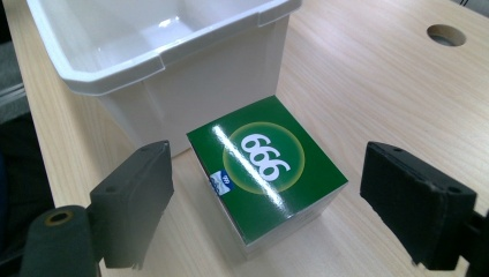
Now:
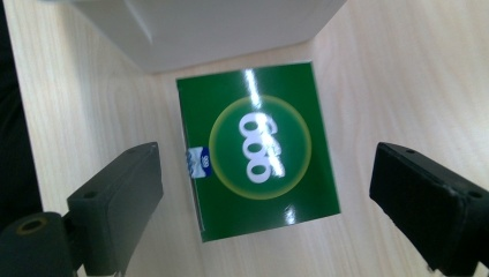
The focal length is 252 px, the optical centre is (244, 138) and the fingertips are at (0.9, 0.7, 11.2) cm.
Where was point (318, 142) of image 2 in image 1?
[304, 139]
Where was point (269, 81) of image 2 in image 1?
[251, 113]
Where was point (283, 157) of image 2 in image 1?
[283, 157]
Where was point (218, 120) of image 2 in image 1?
[225, 148]
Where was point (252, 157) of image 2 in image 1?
[260, 164]
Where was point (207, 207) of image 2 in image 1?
[239, 213]
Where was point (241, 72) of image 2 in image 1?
[230, 114]
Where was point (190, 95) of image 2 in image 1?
[199, 139]
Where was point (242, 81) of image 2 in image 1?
[233, 119]
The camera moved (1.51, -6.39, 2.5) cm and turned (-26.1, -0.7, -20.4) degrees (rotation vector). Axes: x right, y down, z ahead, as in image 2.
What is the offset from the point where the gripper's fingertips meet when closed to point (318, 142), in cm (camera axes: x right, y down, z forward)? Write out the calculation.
In image 1: (304, 139)
Lens distortion: small
Without the rotation = (304, 139) rotated by (26.1, 0.7, 20.4) degrees = (330, 43)
Parallax in y = 43 - 142 = -99 px
Pixels from centre = 43 - 138 = -95 px
Depth = (focal length * move down - pixels from centre * move ahead) / parallax = (252 * (-6.39) - (-95) * 2.5) / (-99) = (-1610.28 - (-237.5)) / (-99) = -1372.78 / (-99) = 13.9 cm
Right of the camera = (x - centre x) * depth / focal length = (318 - 244) * 13.9 / 252 = 4.1 cm
Down from the camera = (y - centre y) * depth / focal length = (142 - 138) * 13.9 / 252 = 0.2 cm
From the fingertips = (right, down, depth) - fingertips = (4.1, 0.2, 13.9) - (0.9, 0.7, 11.2) = (3.2, -0.5, 2.7) cm
Between the fingers? no
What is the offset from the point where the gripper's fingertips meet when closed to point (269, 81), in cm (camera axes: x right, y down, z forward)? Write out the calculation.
In image 1: (251, 113)
Lens distortion: small
Without the rotation = (251, 113) rotated by (26.1, 0.7, 20.4) degrees = (288, -9)
Parallax in y = -9 - 81 = -90 px
Pixels from centre = -9 - 138 = -147 px
Depth = (focal length * move down - pixels from centre * move ahead) / parallax = (252 * (-6.39) - (-147) * 2.5) / (-90) = (-1610.28 - (-367.5)) / (-90) = -1242.78 / (-90) = 13.8 cm
Right of the camera = (x - centre x) * depth / focal length = (269 - 244) * 13.8 / 252 = 1.4 cm
Down from the camera = (y - centre y) * depth / focal length = (81 - 138) * 13.8 / 252 = -3.1 cm
From the fingertips = (right, down, depth) - fingertips = (1.4, -3.1, 13.8) - (0.9, 0.7, 11.2) = (0.5, -3.8, 2.6) cm
Between the fingers? no
